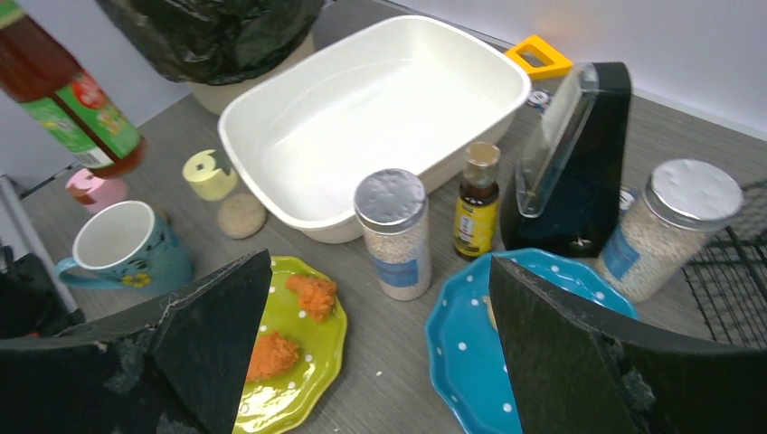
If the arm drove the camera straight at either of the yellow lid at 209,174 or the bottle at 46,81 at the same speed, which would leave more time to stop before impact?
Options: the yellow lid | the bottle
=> the yellow lid
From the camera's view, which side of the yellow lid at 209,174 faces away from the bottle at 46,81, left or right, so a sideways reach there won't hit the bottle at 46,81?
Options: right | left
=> right
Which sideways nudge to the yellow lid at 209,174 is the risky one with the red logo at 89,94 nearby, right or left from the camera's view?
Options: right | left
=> left
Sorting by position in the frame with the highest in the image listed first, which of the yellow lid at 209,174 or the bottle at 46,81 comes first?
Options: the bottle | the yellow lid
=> the bottle
